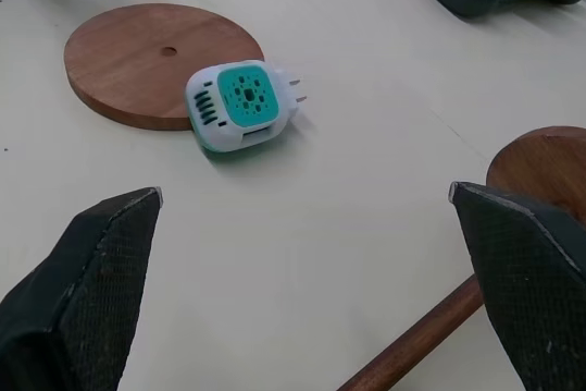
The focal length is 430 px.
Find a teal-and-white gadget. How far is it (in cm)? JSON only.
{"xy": [241, 102], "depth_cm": 24.8}
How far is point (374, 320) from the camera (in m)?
0.20
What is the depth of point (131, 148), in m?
0.26
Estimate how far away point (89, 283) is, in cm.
6.4
